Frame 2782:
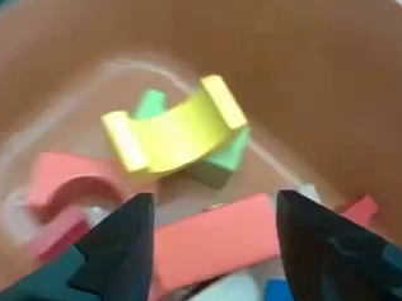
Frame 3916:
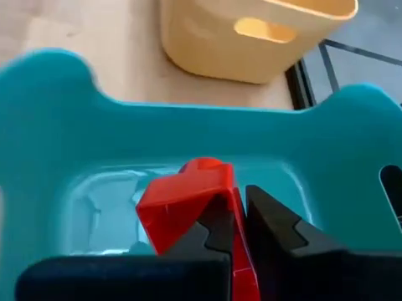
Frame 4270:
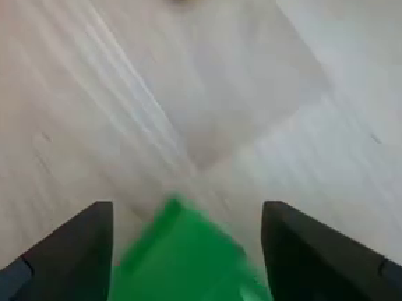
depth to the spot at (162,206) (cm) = 14.0
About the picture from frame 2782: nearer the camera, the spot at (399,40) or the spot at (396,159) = spot at (399,40)
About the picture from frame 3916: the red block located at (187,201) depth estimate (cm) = 9.5
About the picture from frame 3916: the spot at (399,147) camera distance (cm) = 20.1
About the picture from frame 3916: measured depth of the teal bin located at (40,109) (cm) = 14.3
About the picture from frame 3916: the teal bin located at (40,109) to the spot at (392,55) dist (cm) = 267.0
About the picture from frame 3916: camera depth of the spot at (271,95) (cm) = 33.3
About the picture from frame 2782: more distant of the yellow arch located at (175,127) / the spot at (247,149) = spot at (247,149)
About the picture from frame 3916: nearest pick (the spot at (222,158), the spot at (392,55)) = spot at (222,158)
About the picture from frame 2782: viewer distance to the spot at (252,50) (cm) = 21.4
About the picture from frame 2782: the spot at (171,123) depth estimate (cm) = 18.7
